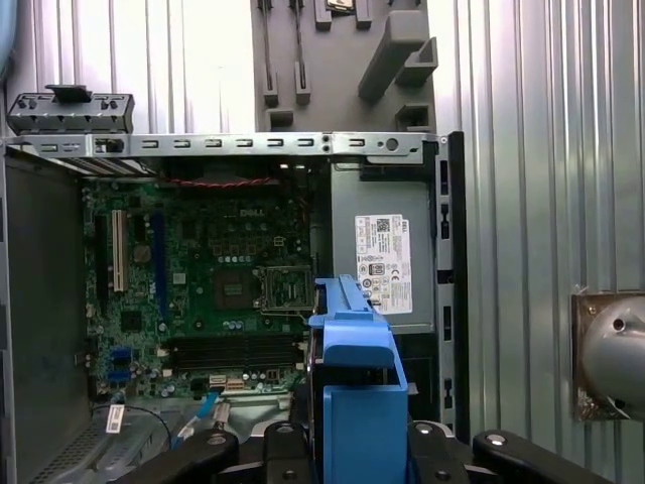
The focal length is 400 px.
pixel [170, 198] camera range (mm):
432
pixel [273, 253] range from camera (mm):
441
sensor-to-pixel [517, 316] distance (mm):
491
